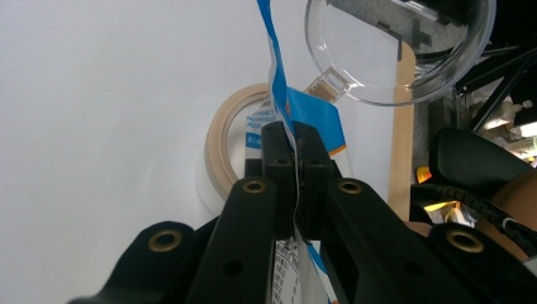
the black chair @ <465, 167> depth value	37.2 centimeters.
